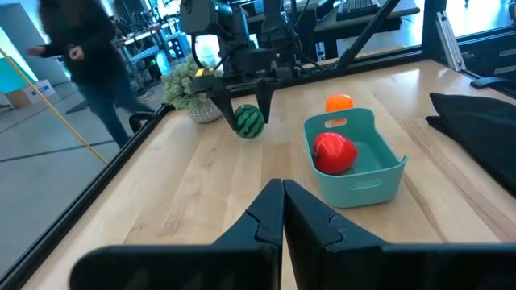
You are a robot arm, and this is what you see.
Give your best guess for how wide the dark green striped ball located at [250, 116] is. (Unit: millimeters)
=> 48 millimeters
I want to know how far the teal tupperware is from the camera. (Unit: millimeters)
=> 284 millimeters
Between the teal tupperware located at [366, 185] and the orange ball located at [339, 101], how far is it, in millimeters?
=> 238 millimeters
